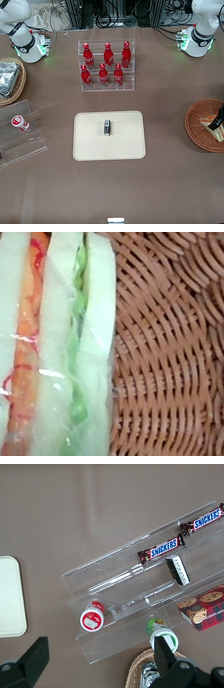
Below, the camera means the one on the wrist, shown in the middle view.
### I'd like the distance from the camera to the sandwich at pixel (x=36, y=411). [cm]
13.7 centimeters

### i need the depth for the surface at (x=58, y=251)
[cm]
18.0 centimeters

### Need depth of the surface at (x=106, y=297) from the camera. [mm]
179 millimeters

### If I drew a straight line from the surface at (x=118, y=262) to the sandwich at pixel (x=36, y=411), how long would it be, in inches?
3.9 inches

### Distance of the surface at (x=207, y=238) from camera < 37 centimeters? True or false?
true

